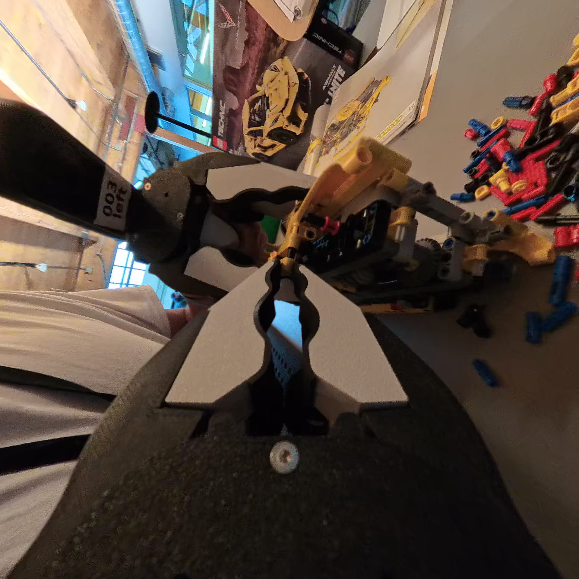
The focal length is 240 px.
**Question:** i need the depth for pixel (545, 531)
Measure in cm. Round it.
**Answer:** Approx. 11cm

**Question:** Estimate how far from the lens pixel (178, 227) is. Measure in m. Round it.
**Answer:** Approx. 0.17m

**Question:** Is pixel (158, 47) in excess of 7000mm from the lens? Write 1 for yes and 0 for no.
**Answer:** 0

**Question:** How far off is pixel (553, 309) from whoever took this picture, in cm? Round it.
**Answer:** Approx. 12cm

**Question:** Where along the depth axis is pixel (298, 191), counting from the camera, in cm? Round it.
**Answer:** Approx. 16cm

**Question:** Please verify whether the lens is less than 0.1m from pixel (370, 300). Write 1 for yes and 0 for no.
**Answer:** 0

